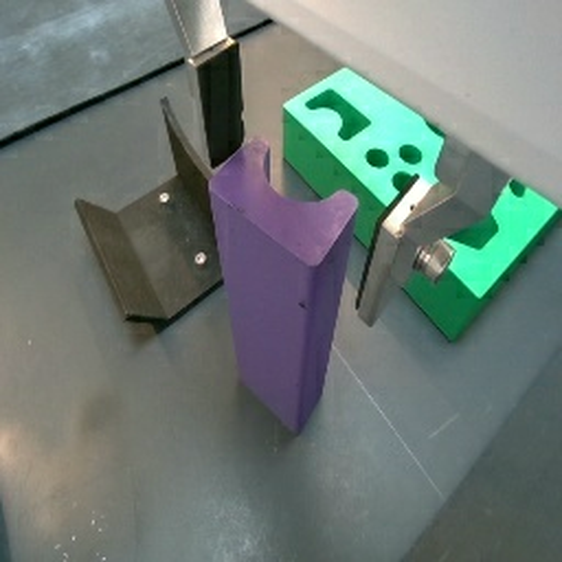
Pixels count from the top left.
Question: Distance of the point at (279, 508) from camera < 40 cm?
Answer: Yes.

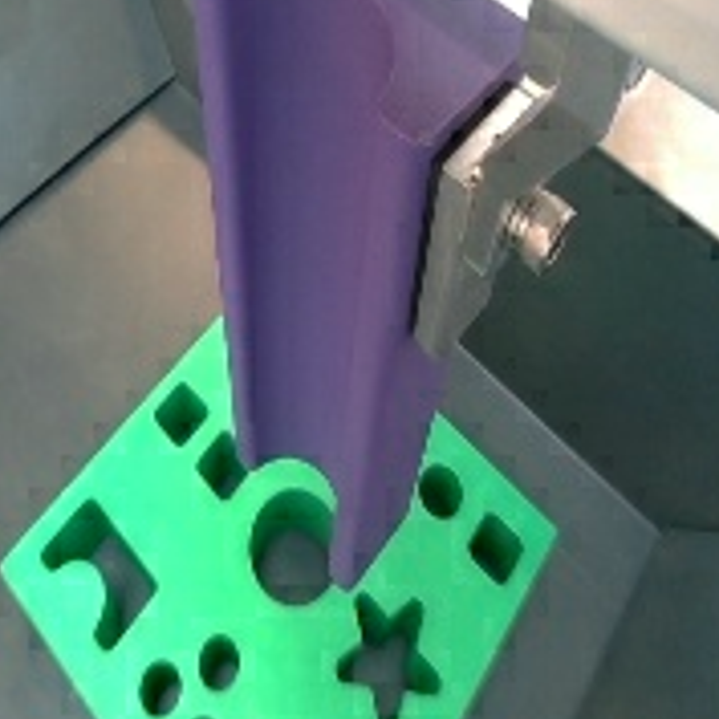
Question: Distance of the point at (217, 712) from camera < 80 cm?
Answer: Yes.

